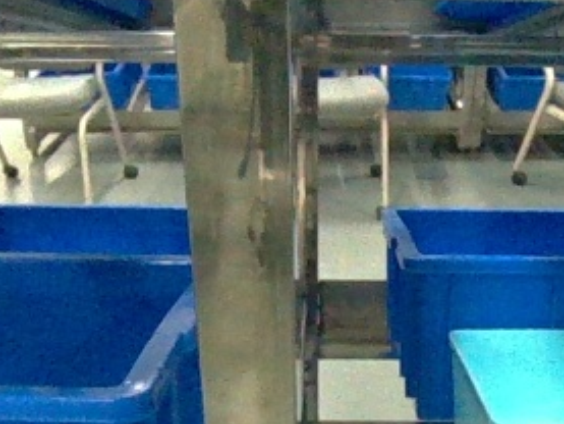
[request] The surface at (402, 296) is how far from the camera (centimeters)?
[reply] 83.2 cm
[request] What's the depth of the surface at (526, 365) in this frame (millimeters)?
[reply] 778 mm
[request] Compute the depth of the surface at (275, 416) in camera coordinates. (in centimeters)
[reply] 32.4 cm
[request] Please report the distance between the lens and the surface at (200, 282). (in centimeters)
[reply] 31.0 cm
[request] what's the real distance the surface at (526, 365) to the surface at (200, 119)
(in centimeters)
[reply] 58.4 cm
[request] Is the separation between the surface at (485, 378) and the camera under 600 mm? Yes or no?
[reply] no
